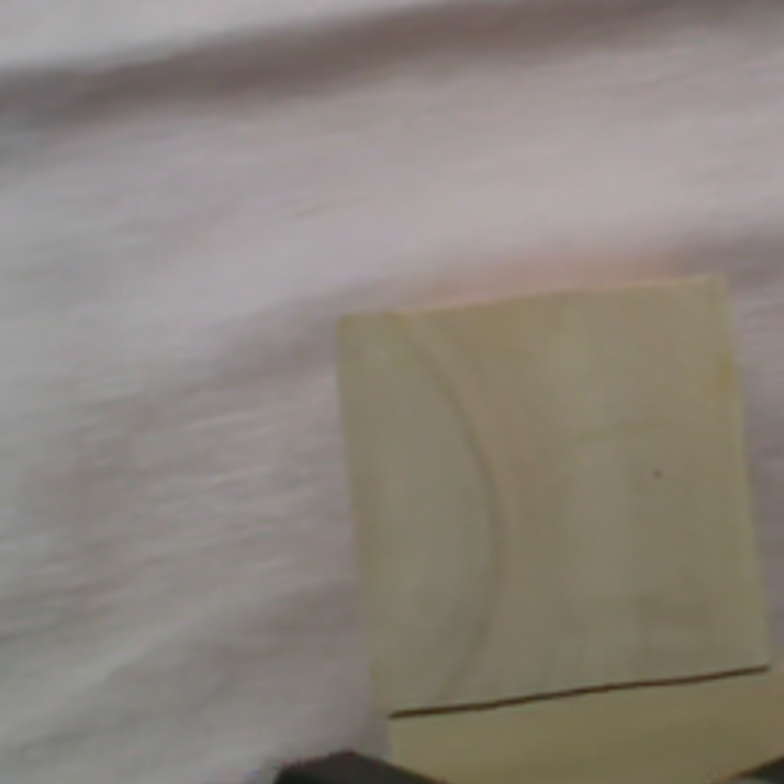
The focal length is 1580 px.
Say the depth of the wooden block near <544, 407>. No need to be exact.
The wooden block near <544, 407> sits 235 mm from the camera.

need width of the wooden block near <544, 407>
No need to be exact.
From the image, the width of the wooden block near <544, 407> is estimated at 58 mm.

